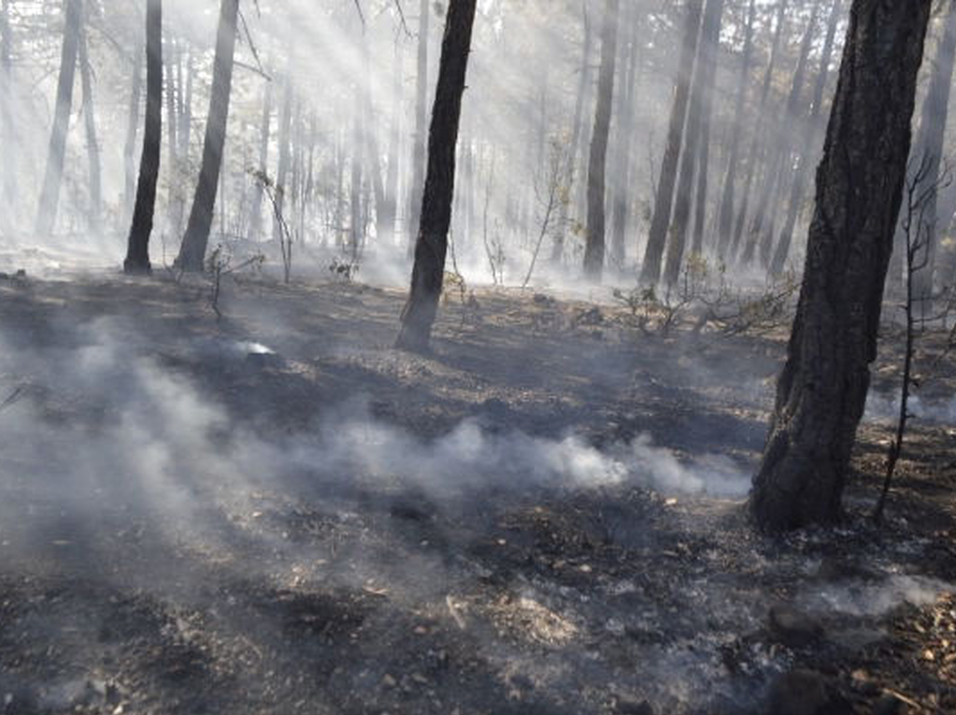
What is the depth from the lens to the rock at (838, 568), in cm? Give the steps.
Edge pixels: (817, 568), (855, 575)
Real span across the line of sight ≈ 17.8 cm
Span in pixels = √((855 - 817)² + (575 - 568)²) = 39 px
Focal length ≈ 640 px
Distance = focal length × real span / span in pixels = 640 × 17.8 / 39 = 292.1 cm
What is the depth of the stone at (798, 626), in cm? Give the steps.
Edge pixels: (769, 626), (821, 626)
Real span across the line of sight ≈ 20.7 cm
Span in pixels = 821 - 769 = 52 px
Distance = focal length × real span / span in pixels = 640 × 20.7 / 52 = 254.8 cm
